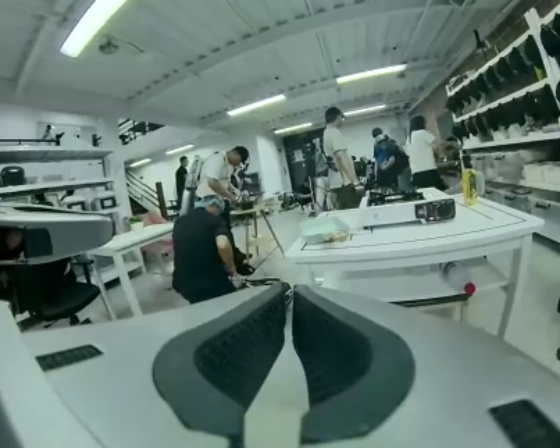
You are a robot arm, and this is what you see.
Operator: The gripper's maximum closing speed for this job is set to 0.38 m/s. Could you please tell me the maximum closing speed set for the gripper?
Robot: The maximum closing speed is set to 0.38 m/s.
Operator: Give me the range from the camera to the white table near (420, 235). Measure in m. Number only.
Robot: 0.58
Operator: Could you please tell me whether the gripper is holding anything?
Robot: The gripper does not appear to be holding anything.
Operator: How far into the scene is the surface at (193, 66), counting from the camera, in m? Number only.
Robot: 2.46
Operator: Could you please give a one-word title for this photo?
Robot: Workshop
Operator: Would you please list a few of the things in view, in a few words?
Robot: People, tables, shelves, ceiling lights, chair
